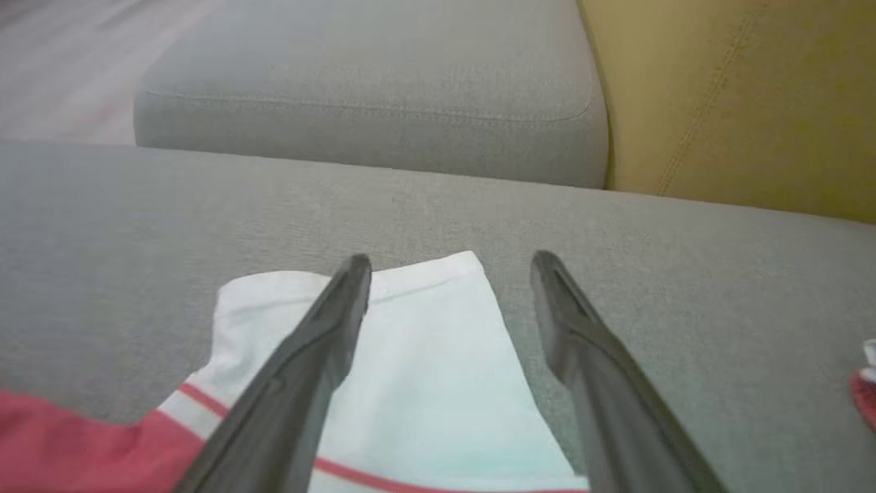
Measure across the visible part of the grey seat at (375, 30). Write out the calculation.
Real size ≈ 48.9 cm
Edge pixels: (212, 15), (589, 50)
Size in pixels = √((589 - 212)² + (50 - 15)²) = 379 px
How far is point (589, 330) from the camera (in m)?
0.081
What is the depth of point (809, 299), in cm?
20.8
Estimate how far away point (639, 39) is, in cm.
41.1
